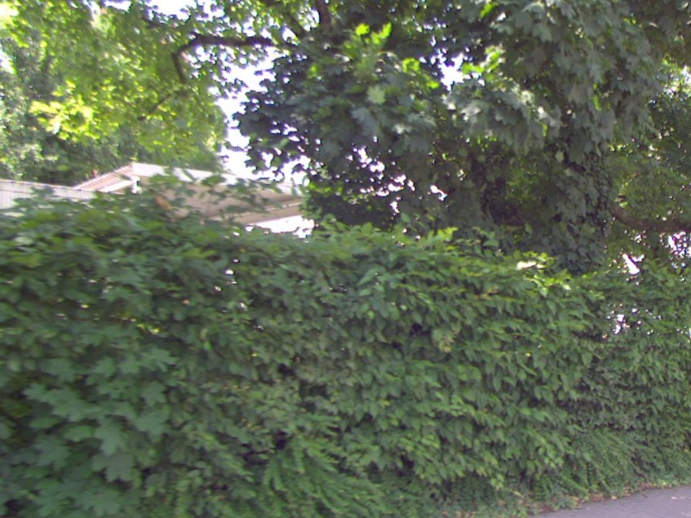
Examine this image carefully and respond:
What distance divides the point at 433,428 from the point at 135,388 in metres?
2.07

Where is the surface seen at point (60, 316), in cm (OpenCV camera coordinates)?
(-149, 30, 453)

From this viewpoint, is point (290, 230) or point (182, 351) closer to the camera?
point (182, 351)

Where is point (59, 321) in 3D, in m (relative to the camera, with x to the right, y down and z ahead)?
(-1.49, 0.33, 4.53)

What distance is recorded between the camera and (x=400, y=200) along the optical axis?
703cm

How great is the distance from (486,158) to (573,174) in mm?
1806

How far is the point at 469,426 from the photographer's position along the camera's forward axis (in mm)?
5913

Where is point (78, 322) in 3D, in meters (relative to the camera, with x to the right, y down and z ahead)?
(-1.36, 0.33, 4.42)

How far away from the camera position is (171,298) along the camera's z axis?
4779 millimetres

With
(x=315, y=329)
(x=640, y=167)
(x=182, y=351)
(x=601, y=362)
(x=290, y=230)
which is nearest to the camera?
(x=182, y=351)

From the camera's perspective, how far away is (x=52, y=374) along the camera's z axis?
439cm

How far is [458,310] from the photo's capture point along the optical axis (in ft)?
18.8

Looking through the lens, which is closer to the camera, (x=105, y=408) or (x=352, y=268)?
(x=105, y=408)

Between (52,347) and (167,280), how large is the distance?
70 cm

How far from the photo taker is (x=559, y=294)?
6.35m

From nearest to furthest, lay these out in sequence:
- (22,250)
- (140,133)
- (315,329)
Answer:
(22,250)
(315,329)
(140,133)

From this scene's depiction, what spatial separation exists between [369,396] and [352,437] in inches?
11.2

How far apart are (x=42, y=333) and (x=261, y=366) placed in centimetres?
132

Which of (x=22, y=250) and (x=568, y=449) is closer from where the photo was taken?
(x=22, y=250)

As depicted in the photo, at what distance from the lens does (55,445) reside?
4.29m

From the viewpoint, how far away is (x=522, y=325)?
6083 millimetres

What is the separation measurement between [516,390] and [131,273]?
303 cm

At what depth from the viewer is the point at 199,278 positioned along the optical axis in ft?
15.8
